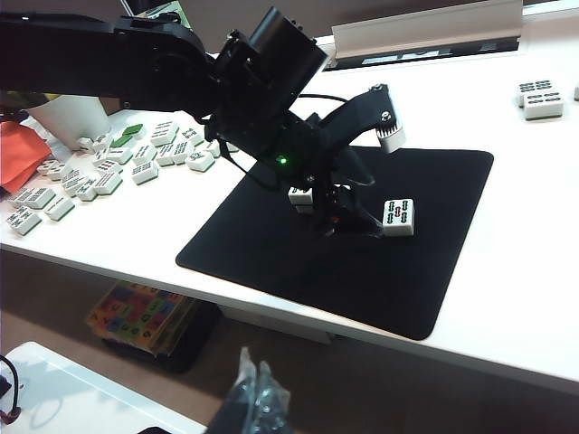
> Depth check: is the surface at (152, 338) in front of the surface at (265, 76) from the camera's point of view? True or false?
false
> I'm wondering how far the surface at (206, 277) is from the surface at (403, 385). Answer in centimeters. Roughly is fine.
~81 centimetres
> Depth to the surface at (52, 338), please. Answer in centimeters. Roughly is fine.
~170 centimetres
> At what distance from the camera does the surface at (403, 385) appear? Answer in centimeters. Roughly is fine.
~112 centimetres
> Quick check: how far is the surface at (308, 289) from the surface at (265, 76)? Answer in centimeters. Roughly is fine.
~24 centimetres
> Estimate, in the real 3D scene, the distance from the surface at (52, 338) to the surface at (554, 35). Answer in centimeters. Roughly is fine.
~194 centimetres
> Determine whether the surface at (308, 289) or the surface at (206, 277) is closer to the camera.
the surface at (308, 289)
> Find the distance between the surface at (554, 35) and the camera. Answer in centimeters. Roughly is fine.
~69 centimetres
